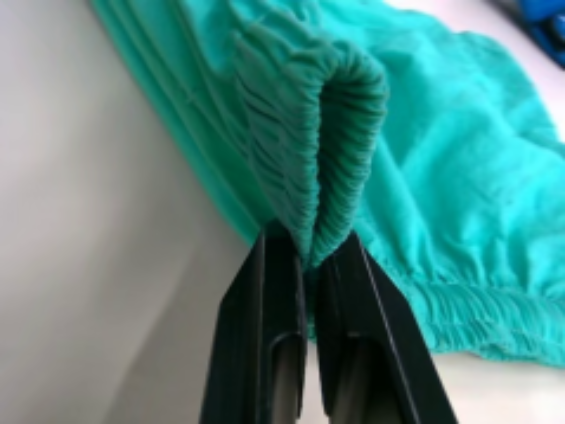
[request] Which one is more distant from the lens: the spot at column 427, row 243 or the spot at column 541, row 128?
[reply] The spot at column 541, row 128.
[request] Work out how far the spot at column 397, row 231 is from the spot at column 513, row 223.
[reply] 6.8 centimetres.
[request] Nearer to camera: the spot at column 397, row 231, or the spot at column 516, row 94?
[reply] The spot at column 397, row 231.
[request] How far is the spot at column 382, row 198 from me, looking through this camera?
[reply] 13.1 centimetres.
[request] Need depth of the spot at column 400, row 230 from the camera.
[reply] 12.3 centimetres.
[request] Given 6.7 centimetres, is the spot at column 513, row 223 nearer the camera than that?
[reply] No.
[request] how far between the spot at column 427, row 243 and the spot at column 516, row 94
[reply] 19.2 centimetres.
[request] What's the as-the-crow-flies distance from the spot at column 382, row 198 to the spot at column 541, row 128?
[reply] 17.5 centimetres.
